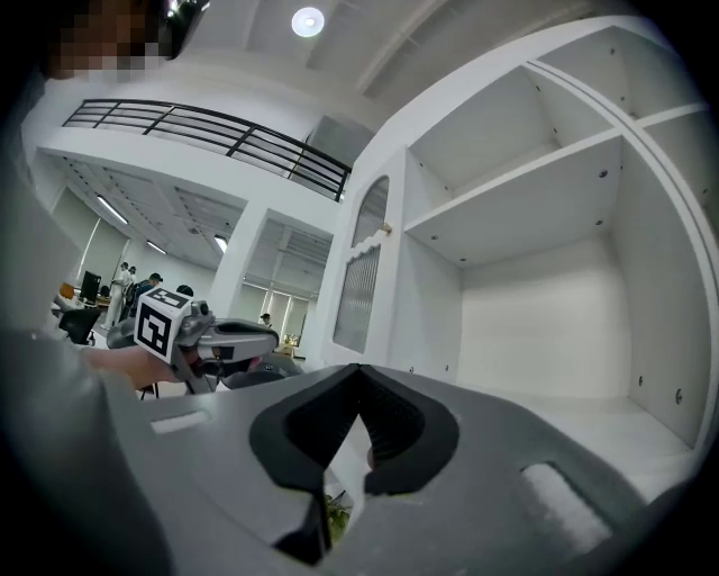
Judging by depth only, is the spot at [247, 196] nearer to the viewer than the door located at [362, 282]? No.
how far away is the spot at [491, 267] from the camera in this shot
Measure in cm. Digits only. 35.9
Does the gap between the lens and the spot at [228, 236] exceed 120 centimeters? Yes.
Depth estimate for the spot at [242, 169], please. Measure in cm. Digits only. 139.1
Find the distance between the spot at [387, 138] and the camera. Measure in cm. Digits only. 127.7
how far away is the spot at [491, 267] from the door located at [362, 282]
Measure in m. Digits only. 0.328
